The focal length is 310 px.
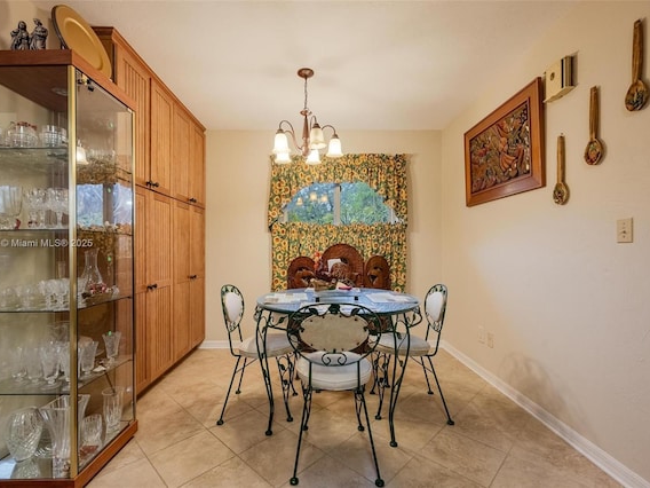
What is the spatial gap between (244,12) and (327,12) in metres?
0.51

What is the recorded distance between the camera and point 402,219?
376 centimetres

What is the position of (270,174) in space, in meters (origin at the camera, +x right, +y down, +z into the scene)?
(-0.67, -0.85, 3.74)

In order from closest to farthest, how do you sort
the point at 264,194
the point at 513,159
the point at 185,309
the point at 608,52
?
the point at 608,52
the point at 513,159
the point at 185,309
the point at 264,194

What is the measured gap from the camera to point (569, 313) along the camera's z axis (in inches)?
77.7

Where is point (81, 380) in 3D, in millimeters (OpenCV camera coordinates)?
(-1272, 714, 1551)

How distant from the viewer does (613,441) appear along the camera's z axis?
167 cm

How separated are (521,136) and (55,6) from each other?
10.3ft

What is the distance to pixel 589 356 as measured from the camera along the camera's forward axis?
5.98 ft

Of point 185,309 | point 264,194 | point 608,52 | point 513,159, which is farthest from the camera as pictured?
point 264,194

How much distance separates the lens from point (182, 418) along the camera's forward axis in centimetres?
211

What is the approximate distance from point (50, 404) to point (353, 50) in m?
2.81

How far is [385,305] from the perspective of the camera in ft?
6.67

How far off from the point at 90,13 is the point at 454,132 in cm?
341

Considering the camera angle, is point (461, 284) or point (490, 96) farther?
point (461, 284)

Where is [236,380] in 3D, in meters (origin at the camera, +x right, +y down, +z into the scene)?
(-0.80, 1.23, 2.74)

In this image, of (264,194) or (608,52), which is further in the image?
(264,194)

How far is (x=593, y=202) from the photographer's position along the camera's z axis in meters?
1.80

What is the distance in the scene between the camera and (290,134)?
3739mm

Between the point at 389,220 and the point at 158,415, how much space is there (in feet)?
9.96

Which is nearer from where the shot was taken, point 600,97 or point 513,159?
point 600,97

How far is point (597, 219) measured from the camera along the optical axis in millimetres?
1777

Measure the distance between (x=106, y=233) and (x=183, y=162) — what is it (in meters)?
1.51
